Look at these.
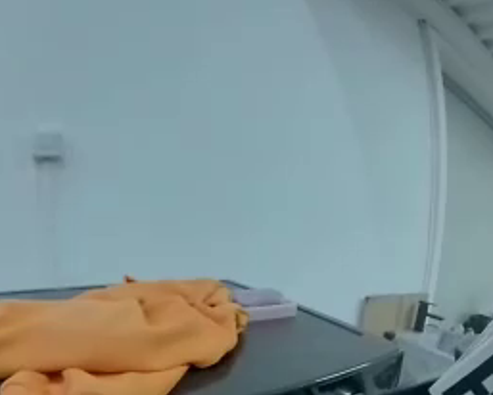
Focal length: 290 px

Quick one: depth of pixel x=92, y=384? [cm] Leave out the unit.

13.3

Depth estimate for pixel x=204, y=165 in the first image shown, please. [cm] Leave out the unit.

103.8

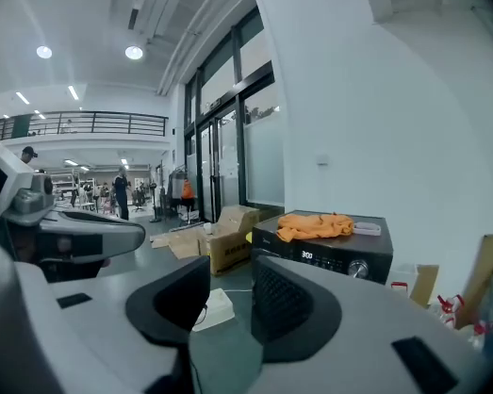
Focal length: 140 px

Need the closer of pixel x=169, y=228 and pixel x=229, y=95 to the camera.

pixel x=229, y=95

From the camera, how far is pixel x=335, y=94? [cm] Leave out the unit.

95.7

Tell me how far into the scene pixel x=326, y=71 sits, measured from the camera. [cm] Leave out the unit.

94.6

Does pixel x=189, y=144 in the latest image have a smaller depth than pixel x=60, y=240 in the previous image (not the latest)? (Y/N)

N

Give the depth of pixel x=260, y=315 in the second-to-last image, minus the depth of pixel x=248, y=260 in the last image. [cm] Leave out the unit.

-146.3

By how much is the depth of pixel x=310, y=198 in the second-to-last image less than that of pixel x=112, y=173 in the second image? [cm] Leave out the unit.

234.6

